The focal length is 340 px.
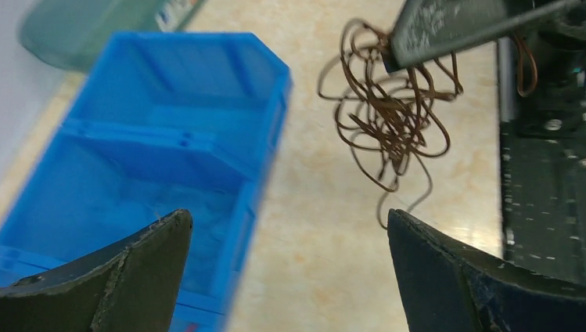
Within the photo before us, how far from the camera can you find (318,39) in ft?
1.754

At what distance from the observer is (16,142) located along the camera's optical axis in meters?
0.553

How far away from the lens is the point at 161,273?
0.113 m

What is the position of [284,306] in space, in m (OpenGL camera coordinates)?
(-0.010, -0.152, -0.360)

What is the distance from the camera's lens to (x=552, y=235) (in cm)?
34.4

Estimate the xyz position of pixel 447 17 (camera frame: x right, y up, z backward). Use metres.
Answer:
(0.070, 0.067, -0.155)

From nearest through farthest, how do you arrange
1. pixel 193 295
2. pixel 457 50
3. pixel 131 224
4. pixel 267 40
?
1. pixel 457 50
2. pixel 193 295
3. pixel 131 224
4. pixel 267 40

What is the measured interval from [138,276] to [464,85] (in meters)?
0.466

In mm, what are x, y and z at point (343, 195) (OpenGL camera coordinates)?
(61, -36, -409)

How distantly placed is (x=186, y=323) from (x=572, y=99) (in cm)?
50.9

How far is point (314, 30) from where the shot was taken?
0.545 metres

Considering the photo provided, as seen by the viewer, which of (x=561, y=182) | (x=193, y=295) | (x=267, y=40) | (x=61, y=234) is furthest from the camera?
(x=267, y=40)

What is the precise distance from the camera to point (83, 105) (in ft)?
1.332

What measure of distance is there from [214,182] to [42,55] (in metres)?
0.374

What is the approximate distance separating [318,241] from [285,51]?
1.010ft

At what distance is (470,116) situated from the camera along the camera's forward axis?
427 mm

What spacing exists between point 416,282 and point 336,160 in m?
0.322

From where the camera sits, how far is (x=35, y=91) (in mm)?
586

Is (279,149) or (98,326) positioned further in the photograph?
(279,149)

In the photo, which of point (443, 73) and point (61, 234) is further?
point (443, 73)

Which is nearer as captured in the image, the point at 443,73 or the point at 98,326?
the point at 98,326

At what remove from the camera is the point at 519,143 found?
1.298 feet

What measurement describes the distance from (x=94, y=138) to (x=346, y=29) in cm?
38.1
